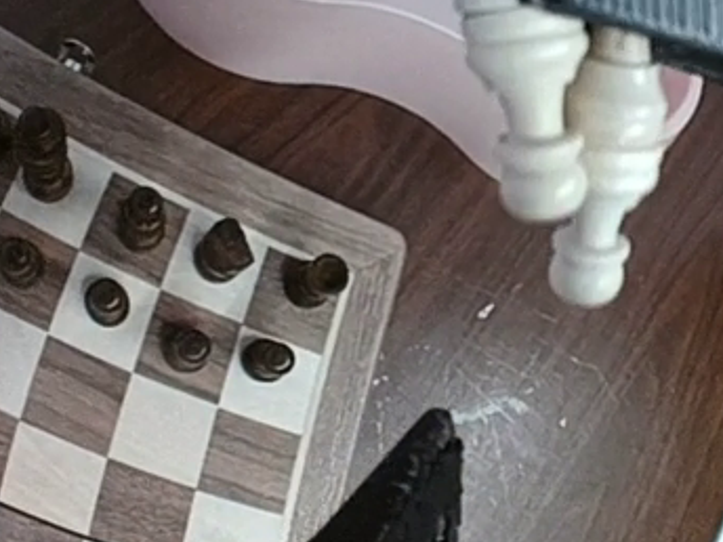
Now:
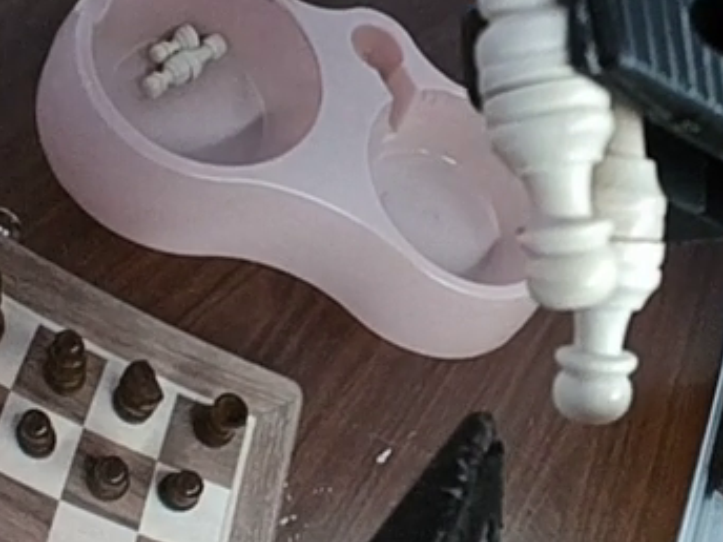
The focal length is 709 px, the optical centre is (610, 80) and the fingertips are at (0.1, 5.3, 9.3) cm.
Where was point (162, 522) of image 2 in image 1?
[245, 393]
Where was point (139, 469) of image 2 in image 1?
[222, 335]
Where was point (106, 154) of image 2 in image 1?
out of view
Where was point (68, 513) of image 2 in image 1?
[141, 387]
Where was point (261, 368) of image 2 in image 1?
[362, 216]
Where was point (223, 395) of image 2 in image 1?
[321, 256]
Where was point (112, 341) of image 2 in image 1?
[195, 188]
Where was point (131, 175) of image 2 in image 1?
out of view
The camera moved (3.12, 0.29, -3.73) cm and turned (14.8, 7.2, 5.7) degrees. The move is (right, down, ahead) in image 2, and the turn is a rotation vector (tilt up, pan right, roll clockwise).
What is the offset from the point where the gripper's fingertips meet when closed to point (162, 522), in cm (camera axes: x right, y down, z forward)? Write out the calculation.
In image 1: (245, 393)
Lens distortion: too large to triangulate
Depth by eye ≈ 18.5 cm
Right of the camera ≈ -16.1 cm
Down from the camera ≈ 15.9 cm
Offset = (right, down, depth) − fingertips = (-16.1, 15.9, 18.5) − (0.1, 5.3, 9.3) = (-16.2, 10.6, 9.2) cm
Between the fingers? no
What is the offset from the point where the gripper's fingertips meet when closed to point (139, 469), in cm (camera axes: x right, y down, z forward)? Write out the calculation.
In image 1: (222, 335)
Lens distortion: too large to triangulate
Depth by eye ≈ 19.2 cm
Right of the camera ≈ -17.2 cm
Down from the camera ≈ 14.2 cm
Offset = (right, down, depth) − fingertips = (-17.2, 14.2, 19.2) − (0.1, 5.3, 9.3) = (-17.3, 8.9, 9.9) cm
Between the fingers? no
